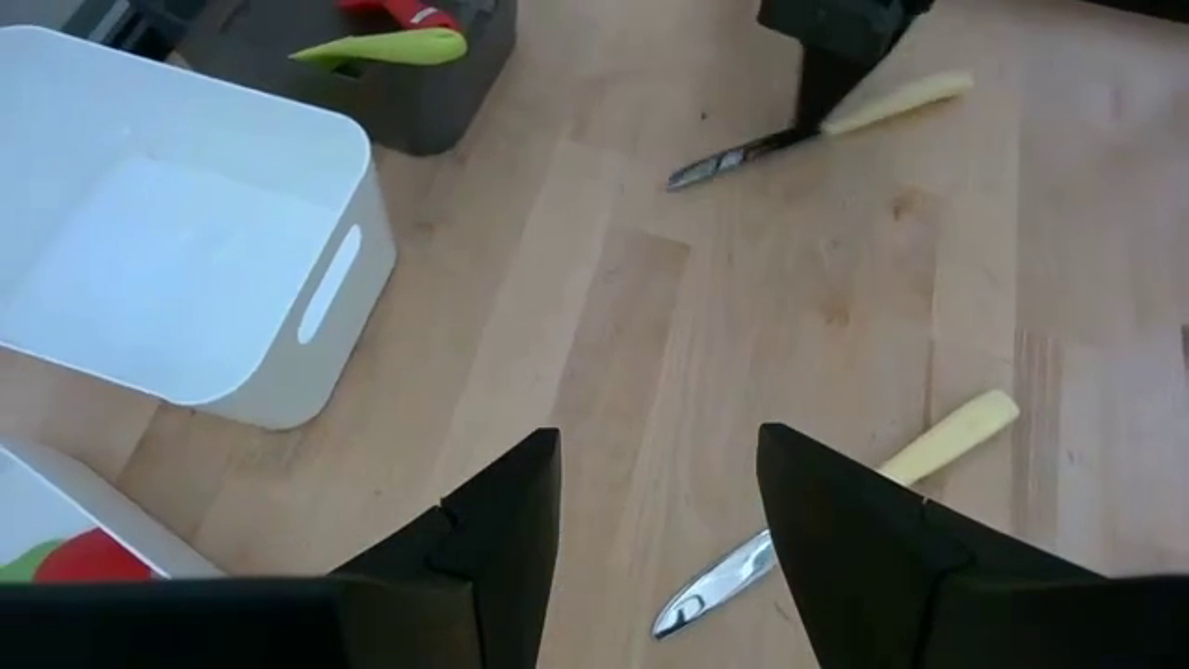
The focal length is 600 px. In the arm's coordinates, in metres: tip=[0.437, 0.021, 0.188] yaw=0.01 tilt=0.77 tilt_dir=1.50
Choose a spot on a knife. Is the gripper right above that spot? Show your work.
Knife: pixel (989, 411)
Going straight down, the gripper lands at: (590, 545)
Gap right in the picture: about 0.199 m
Gap up in the picture: about 0.063 m
Picture right, in the arm's axes = (cos(yaw), sin(yaw)) = (cos(0.01), sin(0.01)) = (1.000, 0.010)
Picture up, in the arm's axes = (-sin(yaw), cos(yaw)) = (-0.010, 1.000)
Move = gap right * picture right + gap up * picture up = 0.199 * (1.000, 0.010) + 0.063 * (-0.010, 1.000) = (0.198, 0.065) m
New position = tip + move = (0.437, 0.021) + (0.198, 0.065) = (0.635, 0.086) m
Distance to move = sqrt(0.198^2 + 0.065^2) = 0.208 m
Lined up (within 0.02 m)? 0.208 >= 0.02, so no
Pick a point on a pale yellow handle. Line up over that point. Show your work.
Pale yellow handle: pixel (948, 84)
Going straight down, the gripper lands at: (590, 545)
Gap right in the picture: about 0.228 m
Gap up in the picture: about 0.282 m
Picture right, in the arm's axes = (cos(yaw), sin(yaw)) = (cos(0.01), sin(0.01)) = (1.000, 0.010)
Picture up, in the arm's axes = (-sin(yaw), cos(yaw)) = (-0.010, 1.000)
Move = gap right * picture right + gap up * picture up = 0.228 * (1.000, 0.010) + 0.282 * (-0.010, 1.000) = (0.225, 0.284) m
New position = tip + move = (0.437, 0.021) + (0.225, 0.284) = (0.662, 0.305) m
Distance to move = sqrt(0.225^2 + 0.284^2) = 0.362 m
Already lined up (within 0.02 m)? 0.362 >= 0.02, so no
